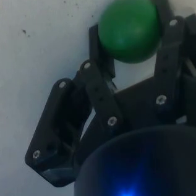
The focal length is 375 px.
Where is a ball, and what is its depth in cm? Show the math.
Position in the image: (130, 29)
Edges: (98, 33), (159, 25)
Size in pixels = √((159 - 98)² + (33 - 25)²) = 62 px
Physical size ≈ 3.9 cm
Distance = focal length · physical size / size in pixels = 375 · 3.9 / 62 = 23.6 cm
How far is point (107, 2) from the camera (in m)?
0.26
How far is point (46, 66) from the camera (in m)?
0.28
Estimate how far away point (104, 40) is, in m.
0.24
